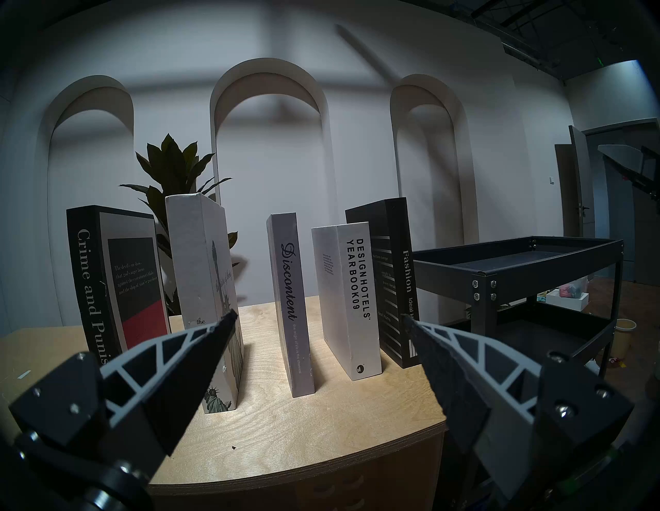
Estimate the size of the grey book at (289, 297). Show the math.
Real size ≈ 23.8 cm
Opposite edges: (280, 214), (300, 396)
Apparent size = √((300 - 280)² + (396 - 214)²) = 183 px
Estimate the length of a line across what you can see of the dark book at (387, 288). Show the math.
Real size ≈ 25.2 cm
Opposite edges: (375, 202), (398, 364)
Apparent size = √((398 - 375)² + (364 - 202)²) = 164 px
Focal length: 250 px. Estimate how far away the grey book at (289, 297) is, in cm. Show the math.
Depth = focal length · real size / apparent size = 250 · 23.8 / 183 = 32.5 cm
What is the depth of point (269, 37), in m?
1.548
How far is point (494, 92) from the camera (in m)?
2.096
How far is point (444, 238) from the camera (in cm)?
221.7
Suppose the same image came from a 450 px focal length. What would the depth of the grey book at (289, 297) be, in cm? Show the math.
Depth = focal length · real size / apparent size = 450 · 23.8 / 183 = 58.5 cm
